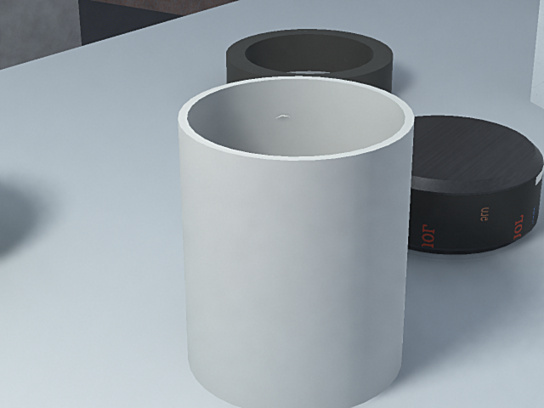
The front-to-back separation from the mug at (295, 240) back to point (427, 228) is 5.0in.
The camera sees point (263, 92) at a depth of 16.4in.
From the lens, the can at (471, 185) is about 18.9in away.
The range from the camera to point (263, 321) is 14.8in.
